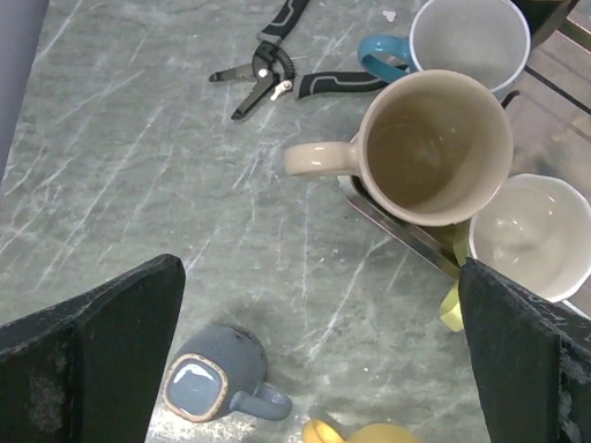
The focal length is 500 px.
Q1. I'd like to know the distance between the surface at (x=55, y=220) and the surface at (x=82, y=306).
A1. 39.9 centimetres

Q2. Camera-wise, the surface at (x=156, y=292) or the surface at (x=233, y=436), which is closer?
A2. the surface at (x=156, y=292)

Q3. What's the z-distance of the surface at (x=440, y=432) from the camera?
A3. 40.5 centimetres

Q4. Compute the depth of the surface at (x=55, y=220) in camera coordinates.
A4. 46.5 centimetres

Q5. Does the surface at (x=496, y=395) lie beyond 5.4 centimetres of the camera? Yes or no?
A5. yes

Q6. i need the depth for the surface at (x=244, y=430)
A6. 42.6 centimetres

